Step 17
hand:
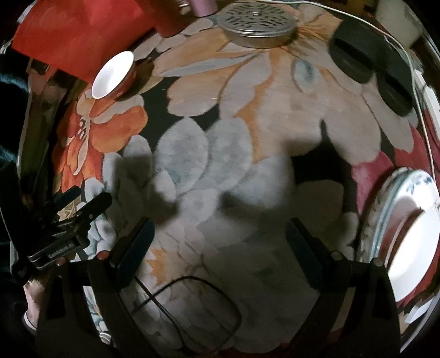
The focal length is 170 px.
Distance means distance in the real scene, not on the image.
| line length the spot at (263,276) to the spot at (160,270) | 146 millimeters |
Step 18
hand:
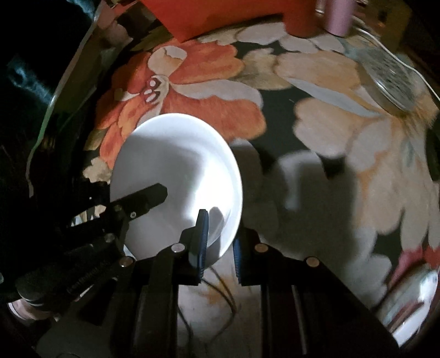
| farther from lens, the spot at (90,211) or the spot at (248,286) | The spot at (90,211) |
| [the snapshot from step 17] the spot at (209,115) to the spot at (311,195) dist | 169 millimeters |
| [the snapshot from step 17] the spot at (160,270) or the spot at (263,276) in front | The spot at (263,276) |
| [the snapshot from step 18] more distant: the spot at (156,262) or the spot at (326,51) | The spot at (326,51) |
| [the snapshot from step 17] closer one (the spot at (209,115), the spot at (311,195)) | The spot at (311,195) |
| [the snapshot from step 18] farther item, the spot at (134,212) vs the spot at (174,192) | The spot at (174,192) |
